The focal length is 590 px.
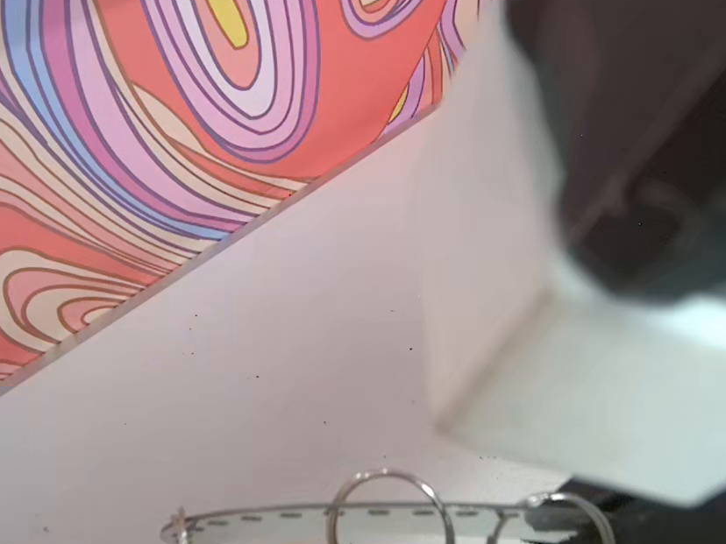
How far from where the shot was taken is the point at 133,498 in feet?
1.68

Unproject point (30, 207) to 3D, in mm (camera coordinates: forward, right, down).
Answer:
(589, -319, -58)

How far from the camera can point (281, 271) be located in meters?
0.66

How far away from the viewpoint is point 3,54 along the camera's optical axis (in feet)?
1.72

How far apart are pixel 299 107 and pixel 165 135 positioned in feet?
0.55

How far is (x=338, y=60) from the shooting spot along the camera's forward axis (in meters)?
0.74

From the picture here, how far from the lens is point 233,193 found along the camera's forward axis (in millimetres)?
726

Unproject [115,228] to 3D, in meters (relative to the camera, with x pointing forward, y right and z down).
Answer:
(0.653, -0.264, -0.044)

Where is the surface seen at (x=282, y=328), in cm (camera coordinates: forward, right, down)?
(60.9, -8.0, 5.4)

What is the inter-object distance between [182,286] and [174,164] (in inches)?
5.00

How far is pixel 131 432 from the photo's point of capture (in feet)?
1.83

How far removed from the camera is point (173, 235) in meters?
0.70

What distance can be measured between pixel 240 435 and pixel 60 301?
26.5 cm

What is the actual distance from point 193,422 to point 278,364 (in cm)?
9.0

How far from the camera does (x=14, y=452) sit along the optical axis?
56.3 centimetres

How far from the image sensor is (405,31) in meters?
0.78
